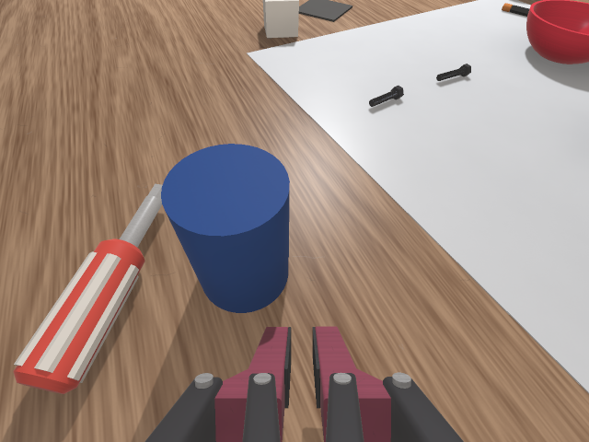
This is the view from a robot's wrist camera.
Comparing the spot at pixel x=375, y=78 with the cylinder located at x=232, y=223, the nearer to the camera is the cylinder located at x=232, y=223.
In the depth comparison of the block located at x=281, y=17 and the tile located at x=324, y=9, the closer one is the block.
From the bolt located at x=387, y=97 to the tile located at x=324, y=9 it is 20.8cm.
